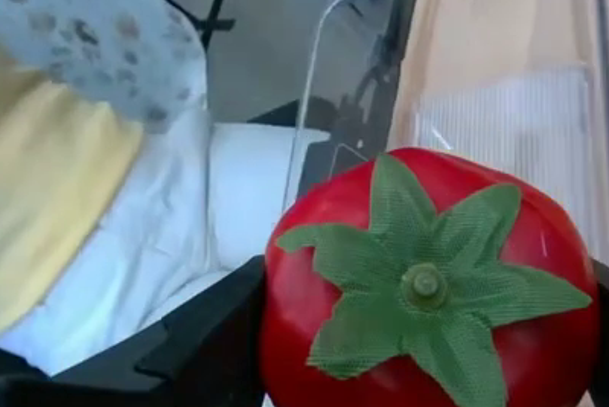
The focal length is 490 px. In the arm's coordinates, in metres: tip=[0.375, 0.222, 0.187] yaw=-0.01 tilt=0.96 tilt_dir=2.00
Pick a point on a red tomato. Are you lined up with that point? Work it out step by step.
Red tomato: at (430, 316)
Spot straight below the gripper: (424, 281)
Offset right in the image ≈ 0.012 m
Offset up in the image ≈ -0.014 m
Image right, in the arm's axes = (cos(yaw), sin(yaw)) = (cos(-0.01), sin(-0.01)) = (1.000, -0.010)
Image up, in the arm's axes = (-sin(yaw), cos(yaw)) = (0.010, 1.000)
Move = offset right * image right + offset up * image up = 0.012 * (1.000, -0.010) + (-0.014) * (0.010, 1.000) = (0.012, -0.014) m
Goal = tip + move = (0.375, 0.222) + (0.012, -0.014) = (0.387, 0.208) m
Length of the move = sqrt(0.012^2 + (-0.014)^2) = 0.018 m
Lined up (within 0.02 m)? 0.018 < 0.02, so yes
